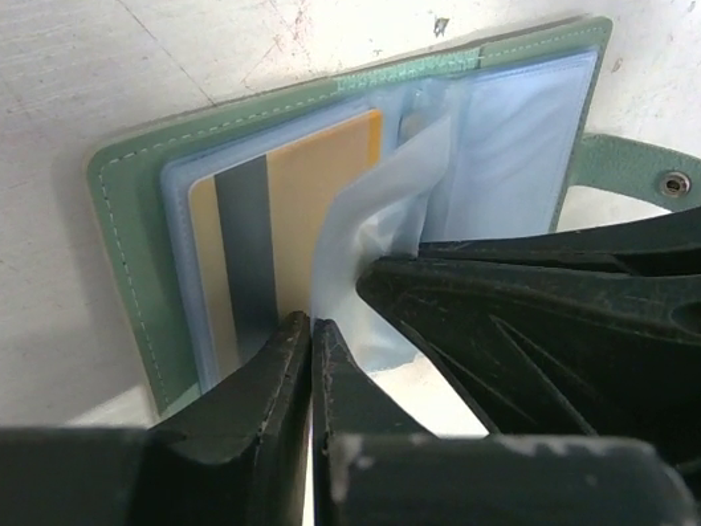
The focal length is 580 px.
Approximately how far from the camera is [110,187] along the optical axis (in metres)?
0.108

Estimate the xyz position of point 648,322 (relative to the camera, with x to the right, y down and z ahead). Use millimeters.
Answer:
(58, 12, 113)

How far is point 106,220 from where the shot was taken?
0.365 ft

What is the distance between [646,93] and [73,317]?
0.219 m

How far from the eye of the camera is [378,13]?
0.128 meters

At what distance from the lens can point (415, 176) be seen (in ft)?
0.494

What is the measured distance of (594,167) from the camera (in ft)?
0.716

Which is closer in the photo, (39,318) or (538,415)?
(39,318)

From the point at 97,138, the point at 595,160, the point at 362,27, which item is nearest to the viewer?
the point at 97,138

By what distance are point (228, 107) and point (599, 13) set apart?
0.130 meters

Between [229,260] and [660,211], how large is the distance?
0.231 m

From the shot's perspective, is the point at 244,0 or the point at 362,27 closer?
the point at 244,0

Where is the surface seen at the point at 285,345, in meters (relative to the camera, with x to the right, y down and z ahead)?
(-0.013, 0.017, 0.117)

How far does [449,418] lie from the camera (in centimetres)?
26.6

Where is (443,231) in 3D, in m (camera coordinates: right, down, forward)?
(0.027, -0.010, 0.172)

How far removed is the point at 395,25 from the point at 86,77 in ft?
0.232

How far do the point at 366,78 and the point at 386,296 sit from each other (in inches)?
2.16

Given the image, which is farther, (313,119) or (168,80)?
(313,119)

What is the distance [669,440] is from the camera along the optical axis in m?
0.124

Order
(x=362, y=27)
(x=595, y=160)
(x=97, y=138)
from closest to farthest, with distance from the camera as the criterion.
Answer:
(x=97, y=138), (x=362, y=27), (x=595, y=160)

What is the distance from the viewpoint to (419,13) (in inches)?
5.35

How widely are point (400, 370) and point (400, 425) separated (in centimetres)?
13.7

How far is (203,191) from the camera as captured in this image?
0.387ft
